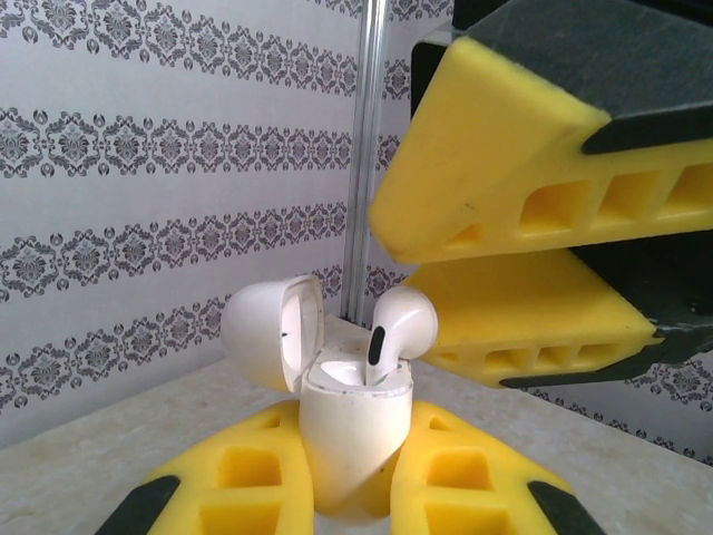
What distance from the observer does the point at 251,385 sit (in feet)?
2.16

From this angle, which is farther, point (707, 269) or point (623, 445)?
point (623, 445)

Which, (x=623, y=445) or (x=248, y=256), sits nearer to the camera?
(x=623, y=445)

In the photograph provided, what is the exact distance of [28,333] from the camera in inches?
19.86

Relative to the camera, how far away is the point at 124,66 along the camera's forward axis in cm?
51.9

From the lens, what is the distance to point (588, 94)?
6.2 centimetres

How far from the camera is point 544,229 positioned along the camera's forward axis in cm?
7.5

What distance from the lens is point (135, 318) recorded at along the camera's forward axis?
60.5cm

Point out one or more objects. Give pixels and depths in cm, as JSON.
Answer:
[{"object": "lid", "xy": [269, 328], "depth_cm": 8.6}, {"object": "white charging case", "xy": [352, 428], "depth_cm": 7.9}]

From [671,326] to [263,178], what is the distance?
26.71 inches

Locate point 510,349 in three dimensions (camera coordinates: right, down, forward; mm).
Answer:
(38, 18, 102)

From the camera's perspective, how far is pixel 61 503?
432 millimetres

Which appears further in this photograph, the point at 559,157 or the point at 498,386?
the point at 498,386

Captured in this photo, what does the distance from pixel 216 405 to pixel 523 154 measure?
2.012 feet

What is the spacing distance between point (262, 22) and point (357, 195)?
0.36 m

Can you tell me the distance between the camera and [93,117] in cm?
50.7

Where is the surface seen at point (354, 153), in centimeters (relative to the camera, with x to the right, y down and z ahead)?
(1.2, -23.6, 87.9)

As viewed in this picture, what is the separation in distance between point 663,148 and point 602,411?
0.77 meters
